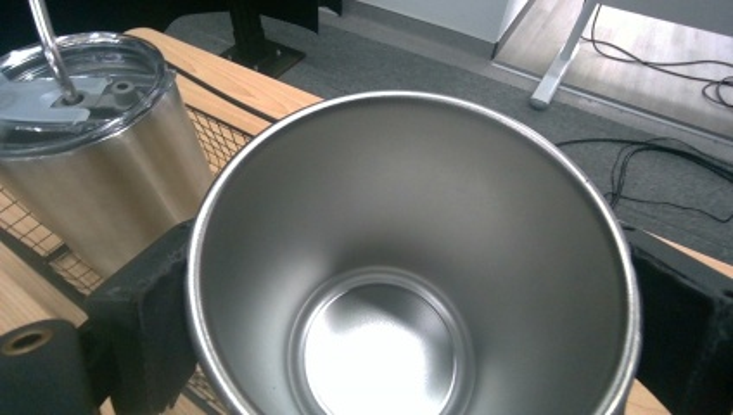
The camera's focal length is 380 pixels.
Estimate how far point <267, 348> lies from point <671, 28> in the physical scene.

246.6 cm.

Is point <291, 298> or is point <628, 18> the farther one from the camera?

Point <628, 18>.

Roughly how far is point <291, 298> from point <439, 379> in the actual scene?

4.6 cm.

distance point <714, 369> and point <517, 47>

187.4 cm.

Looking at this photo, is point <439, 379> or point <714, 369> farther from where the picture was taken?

Point <439, 379>.

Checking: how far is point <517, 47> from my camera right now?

166.8 cm.

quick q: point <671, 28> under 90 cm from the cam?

Nope.

